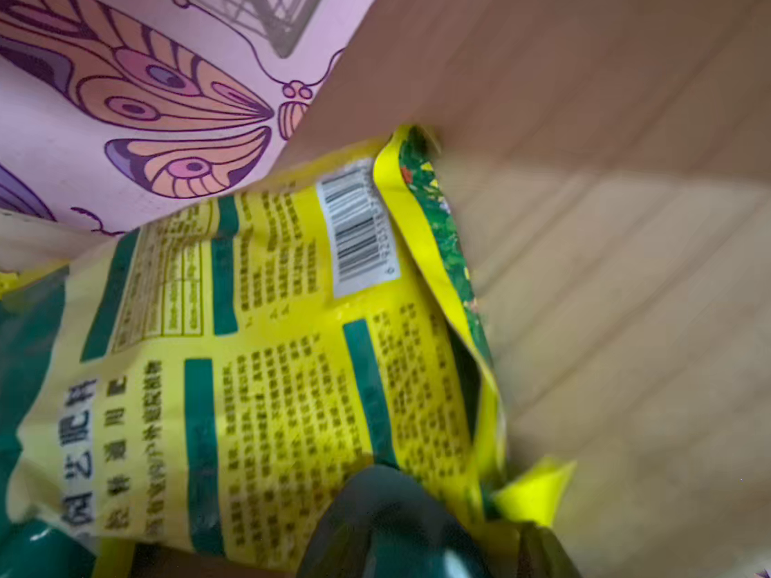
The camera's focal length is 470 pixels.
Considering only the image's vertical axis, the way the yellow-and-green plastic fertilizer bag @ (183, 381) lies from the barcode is down.
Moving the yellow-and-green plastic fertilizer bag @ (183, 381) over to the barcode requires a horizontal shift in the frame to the right.
